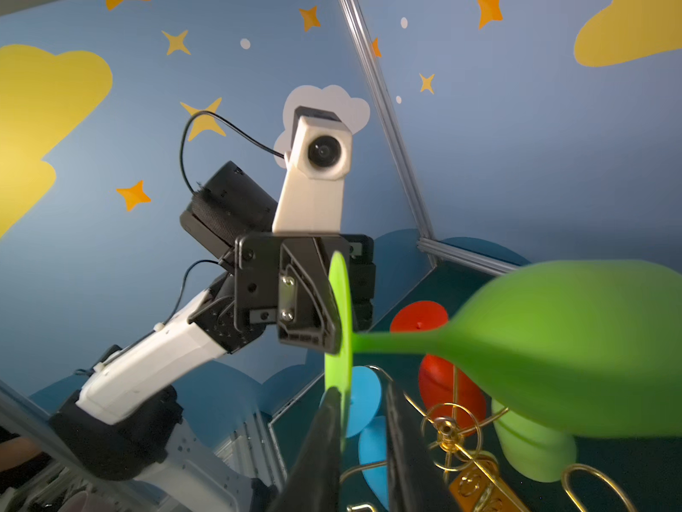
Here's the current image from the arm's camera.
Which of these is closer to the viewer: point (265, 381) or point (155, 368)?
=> Point (155, 368).
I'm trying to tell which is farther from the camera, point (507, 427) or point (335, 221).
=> Point (507, 427).
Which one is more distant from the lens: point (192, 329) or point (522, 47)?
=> Point (522, 47).
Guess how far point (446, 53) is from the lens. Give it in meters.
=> 0.566 m.
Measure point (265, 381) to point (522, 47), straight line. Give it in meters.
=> 0.940 m.
